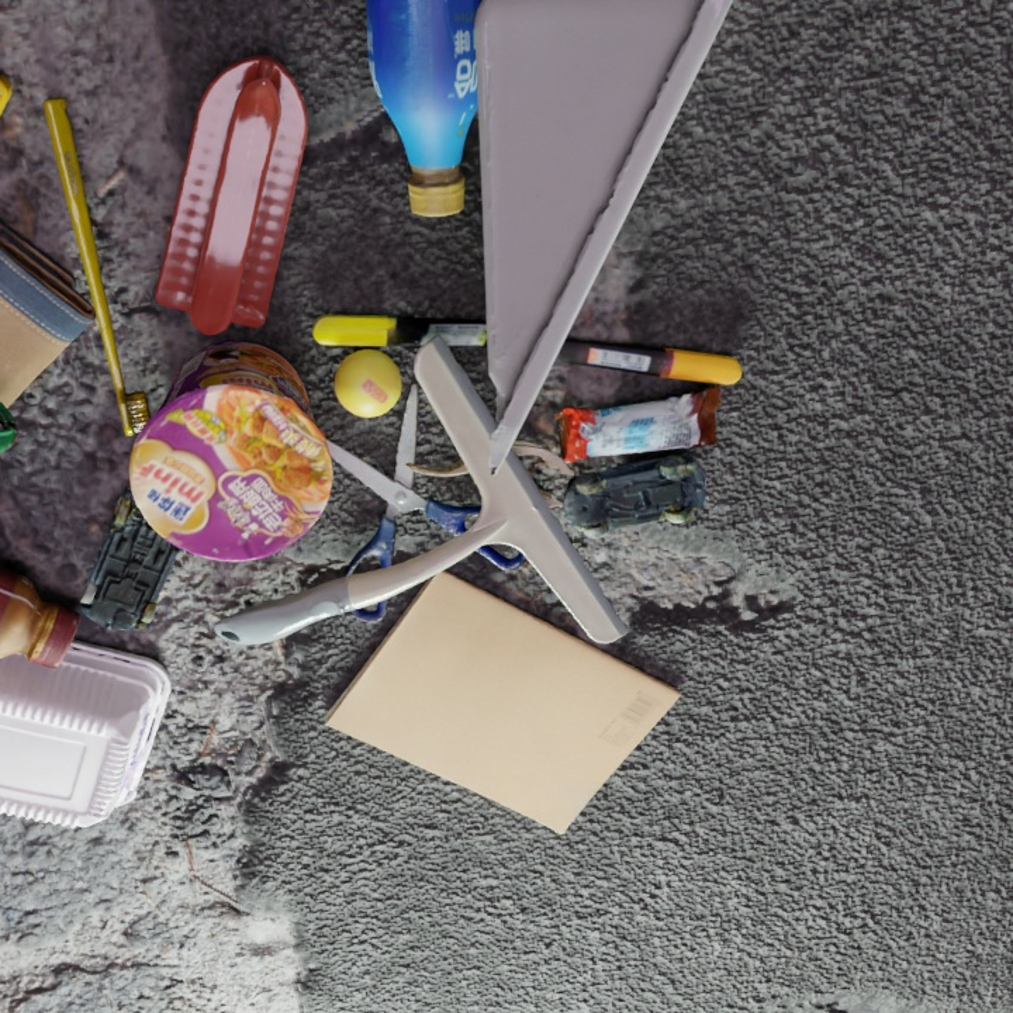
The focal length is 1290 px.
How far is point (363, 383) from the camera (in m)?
0.749
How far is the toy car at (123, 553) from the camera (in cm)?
82.6
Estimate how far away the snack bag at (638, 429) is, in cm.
80.3
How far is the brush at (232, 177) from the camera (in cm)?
69.3
